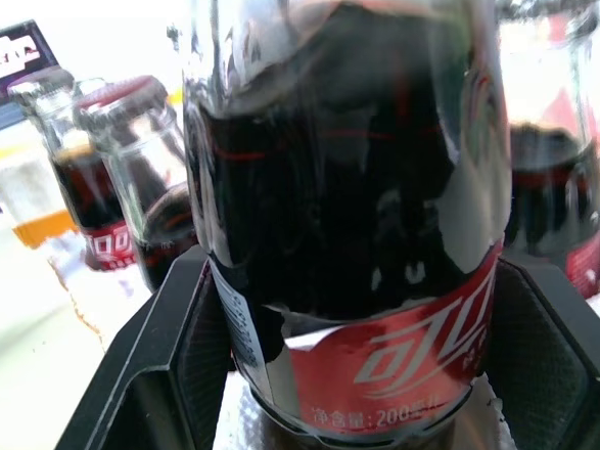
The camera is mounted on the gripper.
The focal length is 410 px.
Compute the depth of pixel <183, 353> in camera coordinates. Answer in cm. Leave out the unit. 6.0
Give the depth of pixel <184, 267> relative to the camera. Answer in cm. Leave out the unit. 7.5
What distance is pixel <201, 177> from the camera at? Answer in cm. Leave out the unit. 6.0
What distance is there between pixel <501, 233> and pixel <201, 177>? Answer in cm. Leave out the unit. 4.7
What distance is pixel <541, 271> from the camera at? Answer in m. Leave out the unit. 0.071
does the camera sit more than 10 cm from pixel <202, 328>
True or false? false
